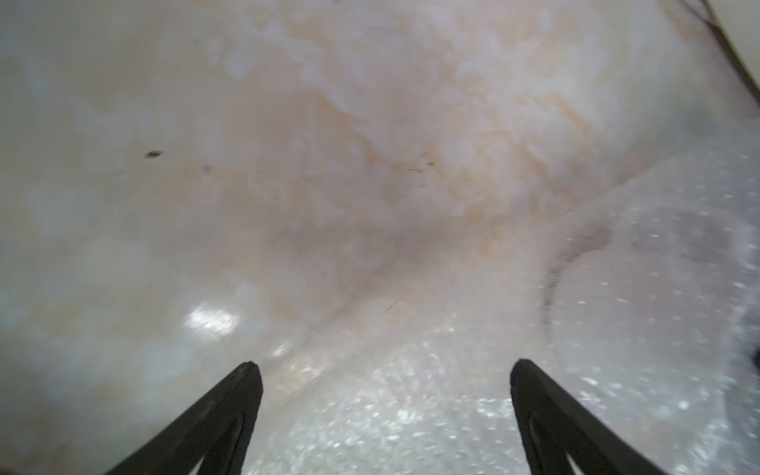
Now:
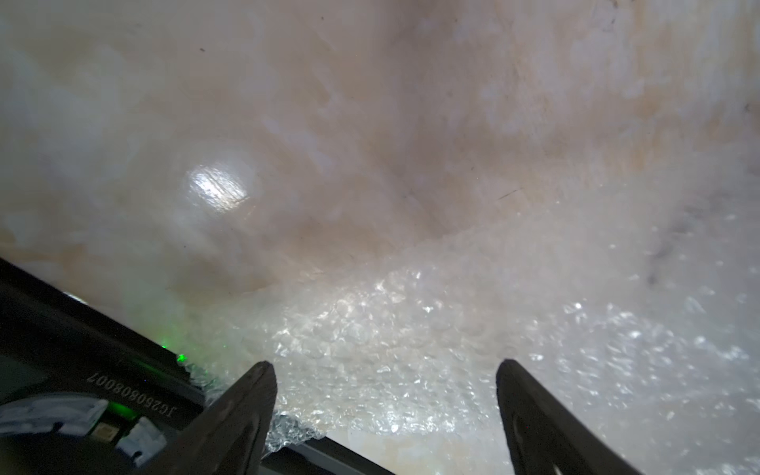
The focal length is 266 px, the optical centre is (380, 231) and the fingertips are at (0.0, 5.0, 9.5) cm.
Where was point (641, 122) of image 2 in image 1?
[475, 226]
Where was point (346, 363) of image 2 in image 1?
out of view
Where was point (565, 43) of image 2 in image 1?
[394, 202]
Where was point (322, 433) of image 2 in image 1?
out of view
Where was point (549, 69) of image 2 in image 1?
[390, 220]
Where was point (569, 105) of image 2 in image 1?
[414, 234]
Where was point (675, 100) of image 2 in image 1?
[495, 205]
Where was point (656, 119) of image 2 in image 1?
[486, 221]
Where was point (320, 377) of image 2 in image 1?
out of view
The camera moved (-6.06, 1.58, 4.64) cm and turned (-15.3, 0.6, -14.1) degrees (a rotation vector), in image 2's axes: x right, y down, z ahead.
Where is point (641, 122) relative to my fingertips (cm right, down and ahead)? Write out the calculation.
Same point in image 1: (475, 226)
Lens distortion: small
With the camera's turn undone = (475, 226) rotated by (15.3, -0.6, 14.1) degrees = (482, 178)
Shift in x = 482 - 641 = -159 px
Pixels from centre = 482 - 380 = 102 px
Depth = (focal length × move right - pixels from centre × move ahead) / shift = (266 × (-6.06) - 102 × 4.64) / (-159) = (-1611.96 - 473.28) / (-159) = -2085.24 / (-159) = 13.1 cm
Right of the camera ≈ 12.9 cm
Down from the camera ≈ -5.1 cm
Offset = (right, down, depth) - fingertips = (12.9, -5.1, 13.1) - (0.0, 5.0, 9.5) = (12.9, -10.1, 3.6) cm
Is that point where the fingertips would close? no
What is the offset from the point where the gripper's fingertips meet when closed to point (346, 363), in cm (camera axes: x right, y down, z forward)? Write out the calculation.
Same point in image 1: out of view, so can't triangulate
Estimated depth ≈ 13.7 cm
Right of the camera ≈ -1.7 cm
Down from the camera ≈ 6.4 cm
Offset = (right, down, depth) - fingertips = (-1.7, 6.4, 13.7) - (0.0, 5.0, 9.5) = (-1.7, 1.4, 4.2) cm
Is that point where the fingertips would close? no
